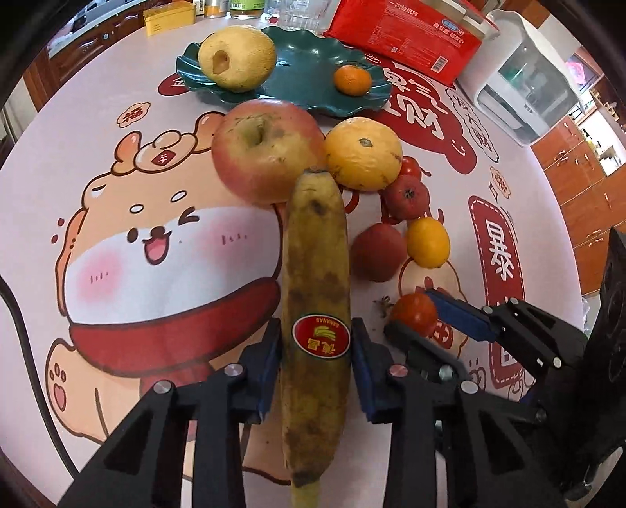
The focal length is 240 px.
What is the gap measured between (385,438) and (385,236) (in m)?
0.130

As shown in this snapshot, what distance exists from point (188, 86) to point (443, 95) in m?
0.424

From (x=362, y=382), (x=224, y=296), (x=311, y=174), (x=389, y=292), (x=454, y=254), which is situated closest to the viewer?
(x=362, y=382)

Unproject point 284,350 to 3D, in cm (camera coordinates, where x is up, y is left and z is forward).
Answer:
(-3.8, 1.2, 10.1)

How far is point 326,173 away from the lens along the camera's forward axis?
0.340 ft

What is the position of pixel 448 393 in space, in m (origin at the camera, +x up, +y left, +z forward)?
(-0.046, -0.049, 0.067)

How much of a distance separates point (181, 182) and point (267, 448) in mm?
176

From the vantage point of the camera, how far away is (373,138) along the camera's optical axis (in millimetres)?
129

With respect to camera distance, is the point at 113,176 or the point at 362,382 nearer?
the point at 362,382

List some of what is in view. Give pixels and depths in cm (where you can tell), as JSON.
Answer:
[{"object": "green plate", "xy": [305, 63], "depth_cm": 21.6}, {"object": "pear", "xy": [237, 58]}, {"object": "red apple", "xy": [268, 149], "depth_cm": 10.3}, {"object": "white appliance", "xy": [524, 82]}, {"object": "mandarin", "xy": [352, 79], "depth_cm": 18.7}, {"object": "small lemon-coloured fruit", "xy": [427, 242], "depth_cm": 14.6}]

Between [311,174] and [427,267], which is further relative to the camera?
[427,267]

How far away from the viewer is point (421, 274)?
6.50 inches

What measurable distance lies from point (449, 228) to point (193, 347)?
0.218m

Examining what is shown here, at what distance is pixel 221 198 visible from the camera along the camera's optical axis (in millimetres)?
144

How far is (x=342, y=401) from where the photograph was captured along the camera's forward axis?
0.320 feet

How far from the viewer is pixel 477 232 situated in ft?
0.662

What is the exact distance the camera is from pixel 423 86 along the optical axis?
300mm

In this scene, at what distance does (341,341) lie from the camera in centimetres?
9.8
